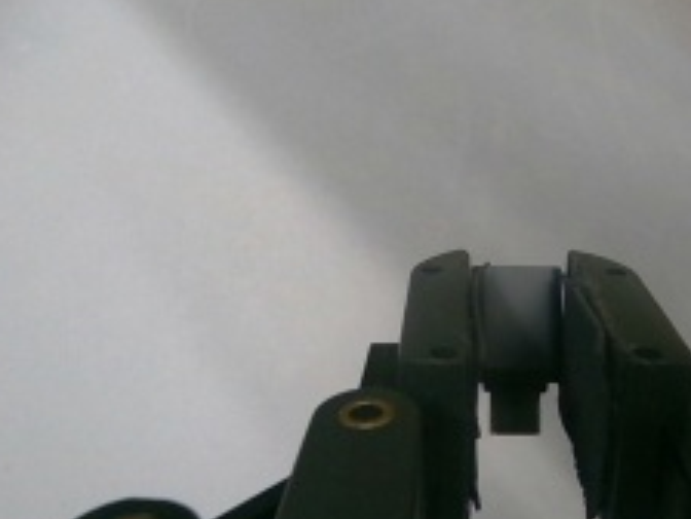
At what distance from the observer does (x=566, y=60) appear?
195mm

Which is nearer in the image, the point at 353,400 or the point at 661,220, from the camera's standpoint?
the point at 353,400

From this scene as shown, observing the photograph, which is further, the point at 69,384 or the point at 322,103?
the point at 322,103

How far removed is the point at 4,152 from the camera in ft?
0.796

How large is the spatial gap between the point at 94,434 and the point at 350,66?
129mm

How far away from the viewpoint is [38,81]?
25.7 centimetres

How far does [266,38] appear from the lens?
236 millimetres

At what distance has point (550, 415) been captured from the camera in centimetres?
14.3

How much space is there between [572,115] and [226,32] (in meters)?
0.124

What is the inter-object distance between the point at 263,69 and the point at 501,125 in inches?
3.28

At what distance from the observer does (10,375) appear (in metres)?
0.196

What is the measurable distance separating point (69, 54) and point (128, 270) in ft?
0.331

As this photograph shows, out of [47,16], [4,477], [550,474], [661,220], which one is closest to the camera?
[550,474]

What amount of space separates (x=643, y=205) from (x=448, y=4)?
0.098 m

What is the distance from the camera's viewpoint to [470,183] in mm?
183

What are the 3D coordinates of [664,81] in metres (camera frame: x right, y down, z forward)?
(0.091, -0.051, 0.180)

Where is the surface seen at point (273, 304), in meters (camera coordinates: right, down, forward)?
(-0.018, 0.012, 0.183)

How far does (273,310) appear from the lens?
182 mm

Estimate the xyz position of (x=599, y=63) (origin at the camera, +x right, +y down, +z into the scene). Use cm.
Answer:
(7.5, -5.8, 19.0)

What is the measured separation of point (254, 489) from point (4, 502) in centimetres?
6.5

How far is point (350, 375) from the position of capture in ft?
0.545

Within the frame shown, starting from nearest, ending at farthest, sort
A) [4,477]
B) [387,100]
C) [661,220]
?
[661,220], [4,477], [387,100]

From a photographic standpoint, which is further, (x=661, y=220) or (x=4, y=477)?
(x=4, y=477)
